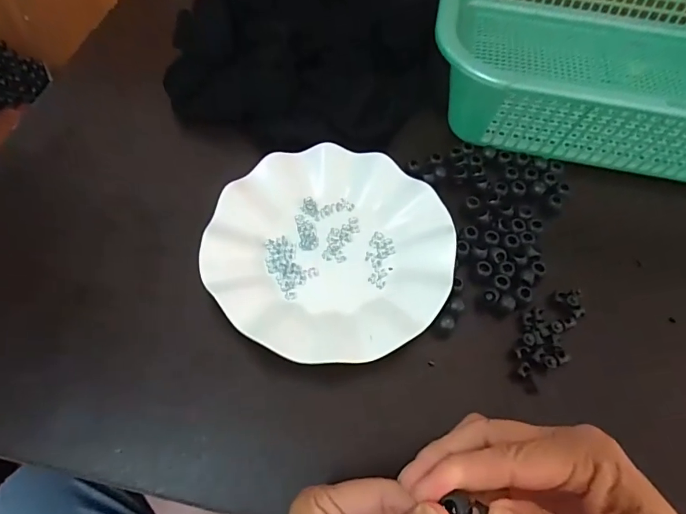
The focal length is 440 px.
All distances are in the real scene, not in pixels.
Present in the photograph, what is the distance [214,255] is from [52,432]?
0.15 m

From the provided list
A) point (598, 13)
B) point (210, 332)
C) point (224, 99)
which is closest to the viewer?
point (210, 332)

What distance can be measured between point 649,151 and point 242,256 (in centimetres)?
35.1

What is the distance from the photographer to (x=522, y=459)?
200 millimetres

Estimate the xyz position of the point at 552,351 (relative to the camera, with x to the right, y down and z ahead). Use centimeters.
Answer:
(15.1, 6.8, 32.4)

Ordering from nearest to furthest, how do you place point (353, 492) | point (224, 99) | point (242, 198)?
point (353, 492) < point (242, 198) < point (224, 99)

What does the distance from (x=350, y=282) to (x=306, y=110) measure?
0.16m

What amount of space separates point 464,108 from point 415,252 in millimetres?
151

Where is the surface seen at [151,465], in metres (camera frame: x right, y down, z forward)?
(-0.120, 0.131, 0.276)

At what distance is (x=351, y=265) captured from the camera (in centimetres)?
35.0

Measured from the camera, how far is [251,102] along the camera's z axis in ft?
1.30

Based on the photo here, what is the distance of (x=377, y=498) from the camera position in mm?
216

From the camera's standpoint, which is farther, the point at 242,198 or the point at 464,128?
the point at 464,128

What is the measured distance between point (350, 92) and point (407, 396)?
0.878ft

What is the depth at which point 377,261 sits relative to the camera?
0.35 meters

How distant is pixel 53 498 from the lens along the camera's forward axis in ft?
1.37

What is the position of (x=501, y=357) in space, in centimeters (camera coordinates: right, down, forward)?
(11.6, 7.4, 33.0)

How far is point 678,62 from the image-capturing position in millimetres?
483

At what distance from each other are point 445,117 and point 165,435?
359 millimetres

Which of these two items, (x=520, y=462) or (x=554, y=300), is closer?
(x=520, y=462)

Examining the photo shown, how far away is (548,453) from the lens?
201 mm

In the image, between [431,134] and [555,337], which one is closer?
[555,337]

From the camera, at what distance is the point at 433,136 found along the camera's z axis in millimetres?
418
